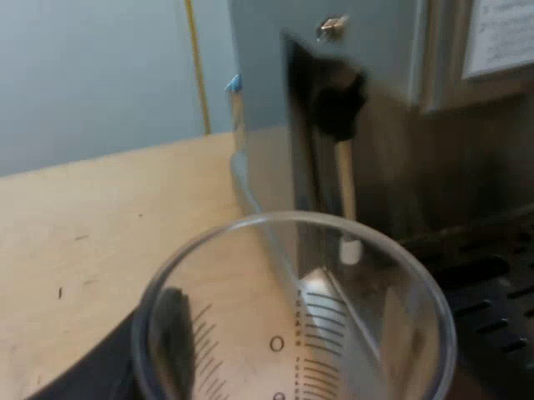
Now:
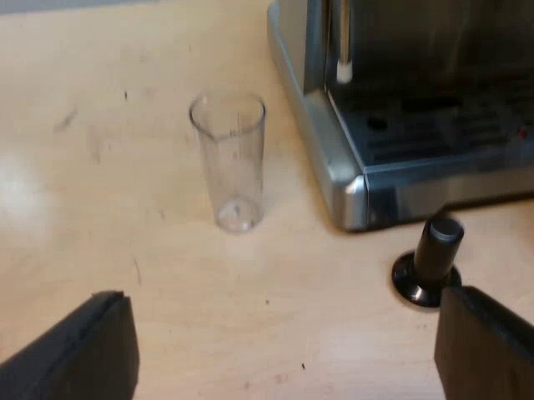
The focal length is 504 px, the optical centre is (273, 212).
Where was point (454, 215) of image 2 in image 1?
out of view
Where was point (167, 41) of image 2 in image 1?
[112, 208]
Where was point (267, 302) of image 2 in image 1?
out of view
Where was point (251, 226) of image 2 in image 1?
out of view
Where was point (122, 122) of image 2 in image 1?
[54, 337]
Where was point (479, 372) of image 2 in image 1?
on the gripper
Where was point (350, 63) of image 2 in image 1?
[359, 241]
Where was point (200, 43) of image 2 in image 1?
[153, 206]
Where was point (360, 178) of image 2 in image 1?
out of view
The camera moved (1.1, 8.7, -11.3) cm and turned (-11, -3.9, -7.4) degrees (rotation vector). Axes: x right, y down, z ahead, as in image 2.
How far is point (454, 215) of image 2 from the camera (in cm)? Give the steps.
Match in image 1: out of view, so can't triangulate
Depth by eye ≈ 42.4 cm
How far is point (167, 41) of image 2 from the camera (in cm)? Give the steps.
Match in image 1: (112, 208)
Lens distortion: small
Corrected for the turn = (112, 208) rotated by (11, 3.9, 7.4) degrees = (154, 92)
Shift in y = 92 - 41 = 51 px
Pixels from centre = 92 - 212 = -120 px
Depth = (focal length · move down - pixels from centre · move ahead) / shift = (504 · 8.7 - (-120) · (-11.3)) / 51 = (4384.8 - 1356) / 51 = 3028.8 / 51 = 59.4 cm
